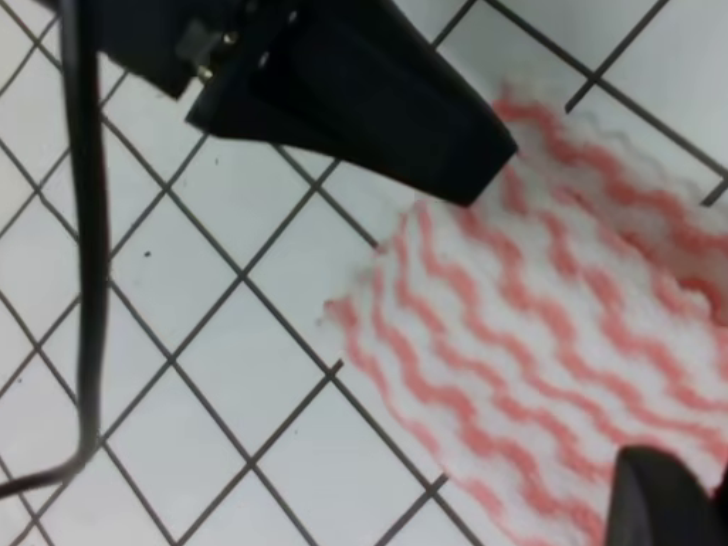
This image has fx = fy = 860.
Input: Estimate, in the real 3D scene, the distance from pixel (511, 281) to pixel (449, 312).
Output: Around 2.0 centimeters.
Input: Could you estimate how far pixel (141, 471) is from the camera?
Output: Around 29.4 centimeters.
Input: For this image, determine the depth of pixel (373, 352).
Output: Around 26.0 centimeters.
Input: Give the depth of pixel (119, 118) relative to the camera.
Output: Around 32.2 centimeters.
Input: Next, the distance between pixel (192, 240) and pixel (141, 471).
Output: Around 8.1 centimeters.
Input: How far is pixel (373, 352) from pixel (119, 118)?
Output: Around 13.9 centimeters.
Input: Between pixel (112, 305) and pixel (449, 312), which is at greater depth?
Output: Pixel (112, 305).
